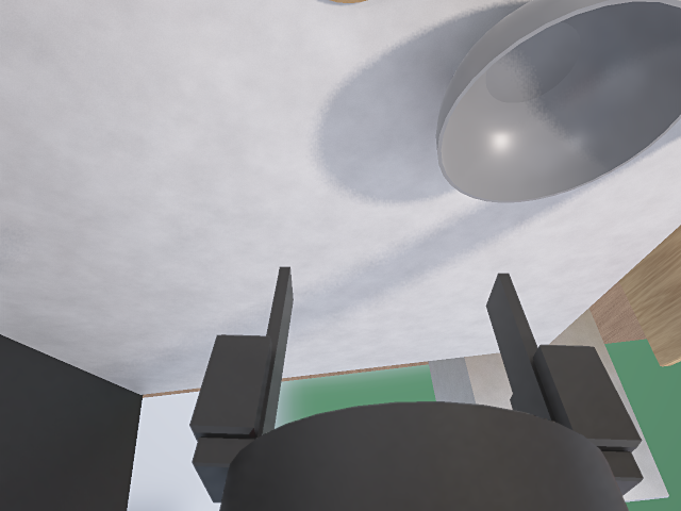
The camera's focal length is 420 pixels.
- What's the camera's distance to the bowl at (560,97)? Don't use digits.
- Thirty-seven centimetres.
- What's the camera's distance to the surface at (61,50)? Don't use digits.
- Thirty centimetres.
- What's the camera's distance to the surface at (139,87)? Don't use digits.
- Thirty-three centimetres.
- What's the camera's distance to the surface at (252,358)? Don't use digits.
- Ten centimetres.
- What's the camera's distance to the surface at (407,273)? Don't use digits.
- Sixty-six centimetres.
